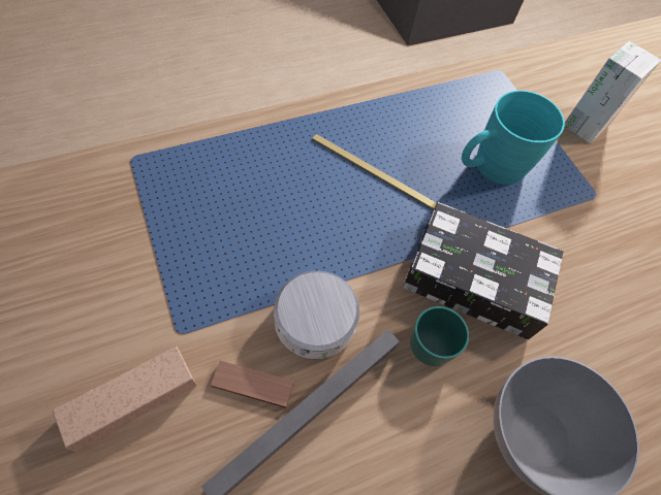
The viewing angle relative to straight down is 30 deg.
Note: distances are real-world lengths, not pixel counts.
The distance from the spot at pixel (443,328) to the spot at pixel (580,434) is 6.3 in.
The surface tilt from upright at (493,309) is 0 deg.
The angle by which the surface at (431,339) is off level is 0 deg.
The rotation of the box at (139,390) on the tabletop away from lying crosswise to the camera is 32 deg.
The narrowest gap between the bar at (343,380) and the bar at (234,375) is 0.3 in.
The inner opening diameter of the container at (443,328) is 1.9 in.
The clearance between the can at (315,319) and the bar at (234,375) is 1.0 in.
